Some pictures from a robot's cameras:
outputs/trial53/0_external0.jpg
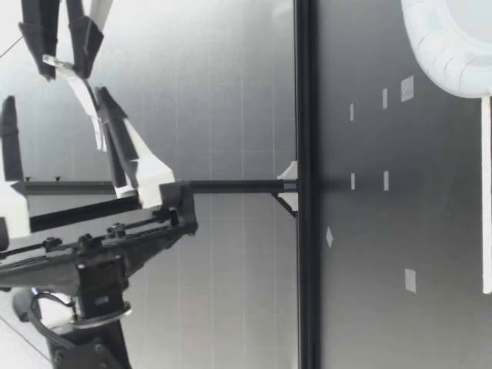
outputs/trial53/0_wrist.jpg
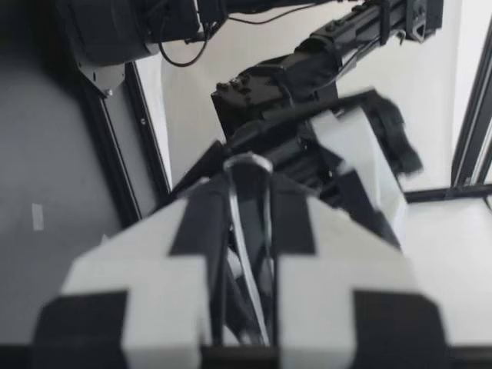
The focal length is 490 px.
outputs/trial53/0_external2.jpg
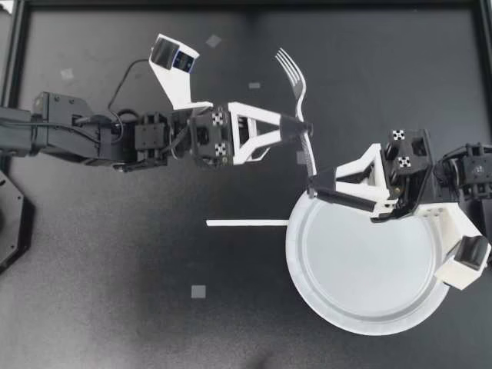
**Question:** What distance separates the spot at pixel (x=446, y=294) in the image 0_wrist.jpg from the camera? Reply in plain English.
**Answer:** It's 104.7 cm away.

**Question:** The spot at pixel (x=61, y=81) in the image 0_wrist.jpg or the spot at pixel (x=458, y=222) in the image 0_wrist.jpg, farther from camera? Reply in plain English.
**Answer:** That would be the spot at pixel (x=458, y=222) in the image 0_wrist.jpg.

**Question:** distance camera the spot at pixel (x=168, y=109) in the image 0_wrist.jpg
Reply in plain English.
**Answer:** About 108.5 cm.

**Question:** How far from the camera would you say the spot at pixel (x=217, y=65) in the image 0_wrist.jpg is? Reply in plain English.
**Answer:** Maybe 106.2 cm.

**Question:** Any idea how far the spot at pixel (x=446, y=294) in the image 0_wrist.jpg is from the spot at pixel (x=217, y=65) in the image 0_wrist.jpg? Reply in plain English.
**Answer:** approx 69.8 cm

